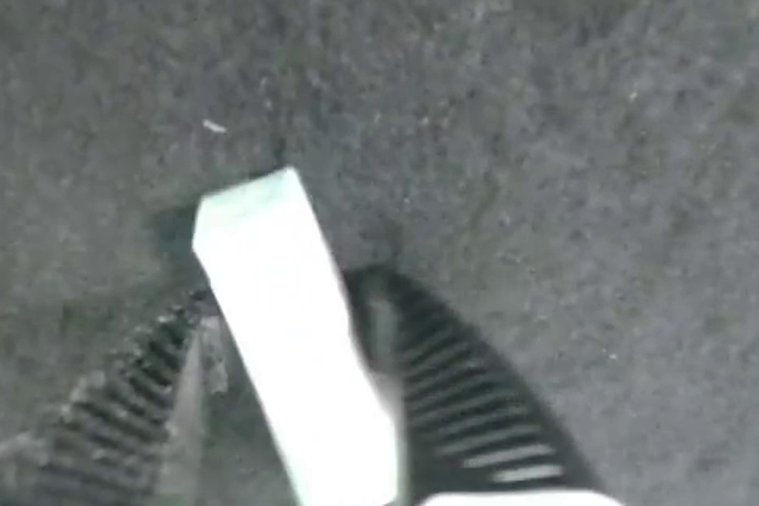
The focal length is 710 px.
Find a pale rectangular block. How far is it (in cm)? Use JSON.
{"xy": [289, 341], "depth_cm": 11.0}
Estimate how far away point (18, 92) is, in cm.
10.7
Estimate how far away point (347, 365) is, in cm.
11.0
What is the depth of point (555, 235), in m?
0.12
